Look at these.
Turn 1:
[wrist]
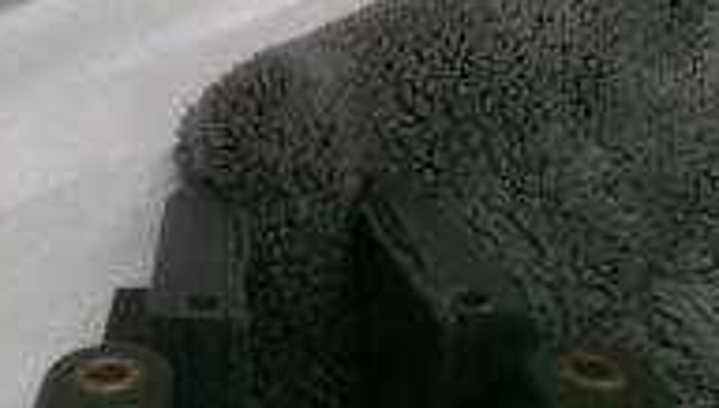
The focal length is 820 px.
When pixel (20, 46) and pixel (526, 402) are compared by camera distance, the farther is pixel (20, 46).
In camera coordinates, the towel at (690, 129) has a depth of 0.12 m.
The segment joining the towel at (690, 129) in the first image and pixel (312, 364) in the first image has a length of 0.06 m.
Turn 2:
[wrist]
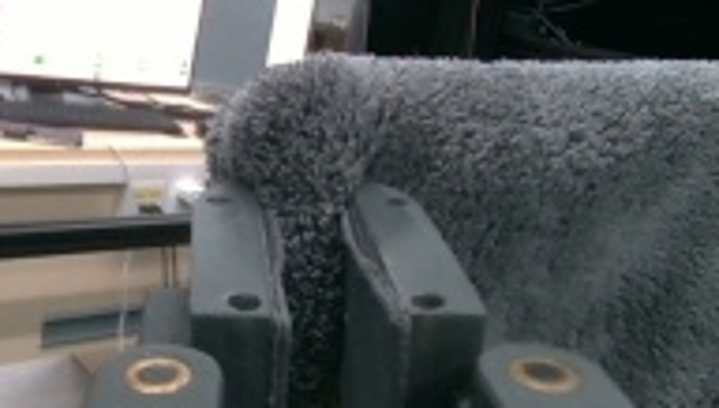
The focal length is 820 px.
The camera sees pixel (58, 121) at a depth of 1.47 m.
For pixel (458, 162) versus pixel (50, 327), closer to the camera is pixel (458, 162).
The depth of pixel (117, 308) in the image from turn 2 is 1.54 m.
